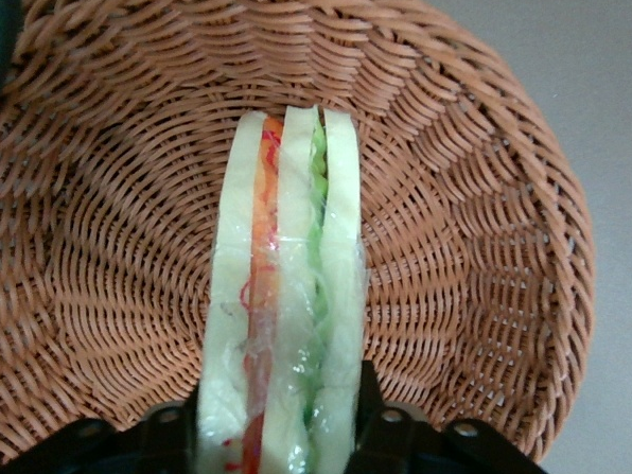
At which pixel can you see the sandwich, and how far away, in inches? column 284, row 252, 5.4 in
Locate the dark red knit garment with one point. not in view
